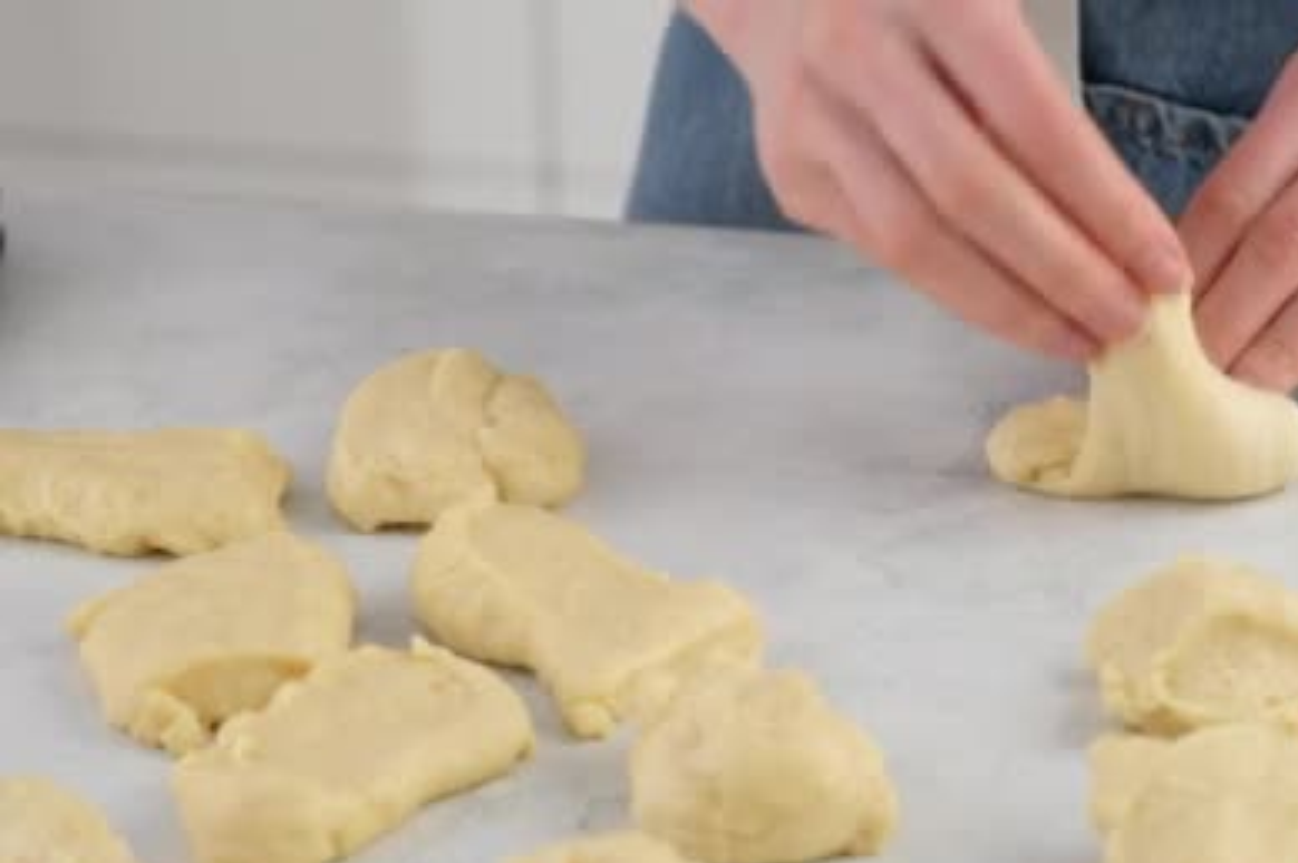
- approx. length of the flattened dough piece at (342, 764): 0.1 metres
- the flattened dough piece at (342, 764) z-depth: 1.2 metres
